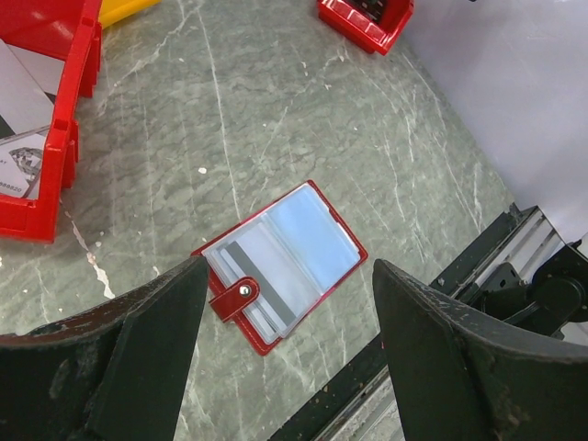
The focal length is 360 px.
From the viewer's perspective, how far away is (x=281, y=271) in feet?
1.067

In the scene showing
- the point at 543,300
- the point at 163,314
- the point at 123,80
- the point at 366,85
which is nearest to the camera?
the point at 163,314

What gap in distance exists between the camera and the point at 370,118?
0.491 meters

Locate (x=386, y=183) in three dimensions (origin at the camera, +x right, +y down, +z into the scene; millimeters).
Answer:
(118, -50, 455)

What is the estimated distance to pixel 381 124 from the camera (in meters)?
0.498

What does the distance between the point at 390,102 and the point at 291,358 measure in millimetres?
397

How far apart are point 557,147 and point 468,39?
0.227 meters

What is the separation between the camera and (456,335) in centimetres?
7.6

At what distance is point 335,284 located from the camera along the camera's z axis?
14.03 inches

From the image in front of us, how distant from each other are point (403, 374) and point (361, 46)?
540 mm

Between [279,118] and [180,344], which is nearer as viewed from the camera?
[180,344]

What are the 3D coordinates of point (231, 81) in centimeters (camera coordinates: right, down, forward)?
(-6.7, -15.6, 39.6)

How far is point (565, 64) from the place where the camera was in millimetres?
519

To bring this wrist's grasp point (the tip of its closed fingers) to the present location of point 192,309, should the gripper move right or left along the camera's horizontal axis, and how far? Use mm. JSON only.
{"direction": "left", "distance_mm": 38}

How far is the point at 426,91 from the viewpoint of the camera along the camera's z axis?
0.596 m

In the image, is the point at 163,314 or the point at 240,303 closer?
the point at 163,314

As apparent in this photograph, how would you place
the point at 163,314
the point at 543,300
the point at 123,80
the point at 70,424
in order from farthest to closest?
the point at 543,300, the point at 123,80, the point at 163,314, the point at 70,424

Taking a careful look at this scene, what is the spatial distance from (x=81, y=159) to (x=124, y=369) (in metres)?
0.261

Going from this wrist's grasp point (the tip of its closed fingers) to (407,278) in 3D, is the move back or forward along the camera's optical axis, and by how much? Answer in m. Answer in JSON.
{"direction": "back", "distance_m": 0.034}

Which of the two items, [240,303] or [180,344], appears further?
[240,303]

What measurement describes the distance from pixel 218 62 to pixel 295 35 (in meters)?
0.142

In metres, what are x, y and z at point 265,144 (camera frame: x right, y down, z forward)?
(-0.029, -0.083, 0.385)

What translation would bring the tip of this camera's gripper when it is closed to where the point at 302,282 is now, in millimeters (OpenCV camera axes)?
(8, 36, 183)

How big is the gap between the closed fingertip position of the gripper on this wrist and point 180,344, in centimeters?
5.4

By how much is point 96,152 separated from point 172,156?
62 mm

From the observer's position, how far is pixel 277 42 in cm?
45.7

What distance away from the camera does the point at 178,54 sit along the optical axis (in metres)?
0.374
